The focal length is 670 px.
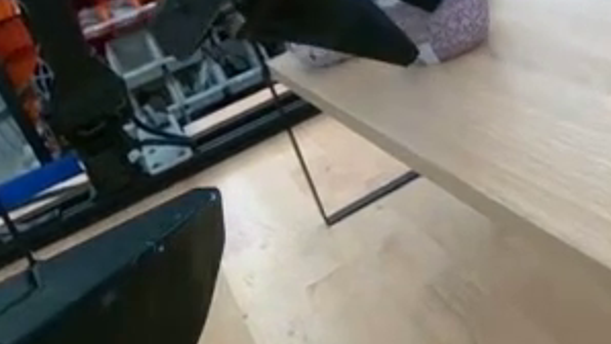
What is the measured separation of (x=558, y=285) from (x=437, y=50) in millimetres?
159

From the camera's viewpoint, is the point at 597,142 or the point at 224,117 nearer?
the point at 597,142

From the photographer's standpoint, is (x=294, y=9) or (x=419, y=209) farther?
(x=419, y=209)

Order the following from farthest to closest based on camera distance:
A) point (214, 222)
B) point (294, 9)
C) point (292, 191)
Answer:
point (292, 191)
point (294, 9)
point (214, 222)

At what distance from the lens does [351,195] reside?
587 mm

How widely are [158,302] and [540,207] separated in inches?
6.06

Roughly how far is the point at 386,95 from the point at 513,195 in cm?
13.8

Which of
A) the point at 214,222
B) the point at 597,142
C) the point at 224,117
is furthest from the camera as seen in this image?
the point at 224,117

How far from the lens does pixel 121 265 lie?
82mm

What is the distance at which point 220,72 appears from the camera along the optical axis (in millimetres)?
2531

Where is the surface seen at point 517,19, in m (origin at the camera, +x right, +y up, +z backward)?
(0.128, 0.091, -0.378)

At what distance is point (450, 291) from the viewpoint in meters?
0.425

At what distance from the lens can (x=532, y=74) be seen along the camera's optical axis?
30.2 cm

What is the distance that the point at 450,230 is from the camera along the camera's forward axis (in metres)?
0.483

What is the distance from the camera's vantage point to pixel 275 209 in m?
0.623

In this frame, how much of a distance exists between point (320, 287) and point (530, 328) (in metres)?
0.164

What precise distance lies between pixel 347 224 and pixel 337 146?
161 millimetres

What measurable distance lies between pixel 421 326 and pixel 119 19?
2.189m

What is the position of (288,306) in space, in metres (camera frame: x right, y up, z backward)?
(-0.010, -0.093, -0.484)

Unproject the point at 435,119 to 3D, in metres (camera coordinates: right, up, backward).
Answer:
(0.061, 0.024, -0.300)

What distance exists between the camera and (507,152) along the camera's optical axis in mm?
249

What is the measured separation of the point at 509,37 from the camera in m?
0.357
